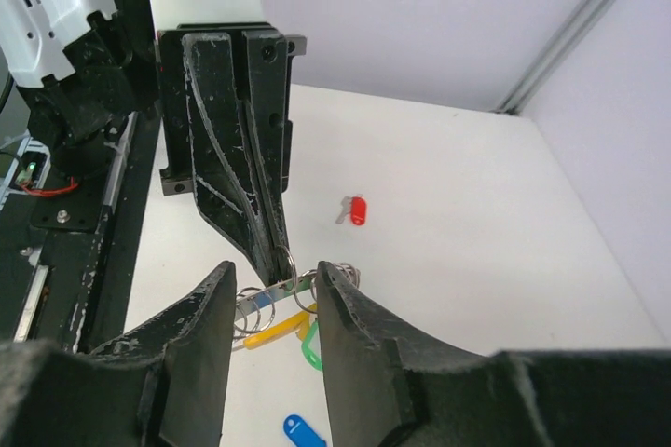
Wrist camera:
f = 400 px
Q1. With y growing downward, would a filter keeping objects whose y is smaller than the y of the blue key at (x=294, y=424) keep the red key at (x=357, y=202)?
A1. Yes

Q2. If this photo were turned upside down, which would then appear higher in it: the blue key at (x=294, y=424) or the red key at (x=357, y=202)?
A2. The blue key

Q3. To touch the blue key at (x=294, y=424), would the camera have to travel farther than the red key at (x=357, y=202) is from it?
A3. No

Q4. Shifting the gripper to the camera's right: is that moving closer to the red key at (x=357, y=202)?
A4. Yes

